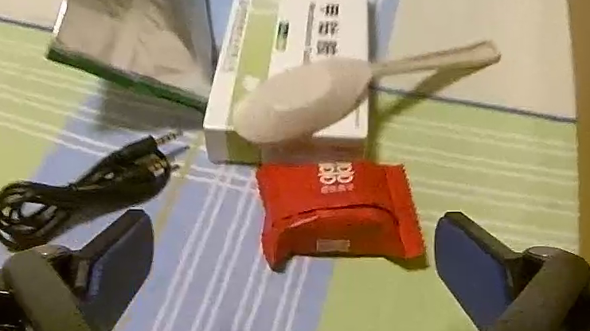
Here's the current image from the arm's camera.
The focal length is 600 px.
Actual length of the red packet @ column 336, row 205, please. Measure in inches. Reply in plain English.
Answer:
The physical length of the red packet @ column 336, row 205 comes to roughly 2.4 inches.
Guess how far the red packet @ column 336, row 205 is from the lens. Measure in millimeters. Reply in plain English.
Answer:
The distance from the camera to the red packet @ column 336, row 205 is 226 millimeters.
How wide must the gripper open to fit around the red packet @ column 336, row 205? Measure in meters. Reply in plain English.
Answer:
The true width of the red packet @ column 336, row 205 is 0.037 meters.
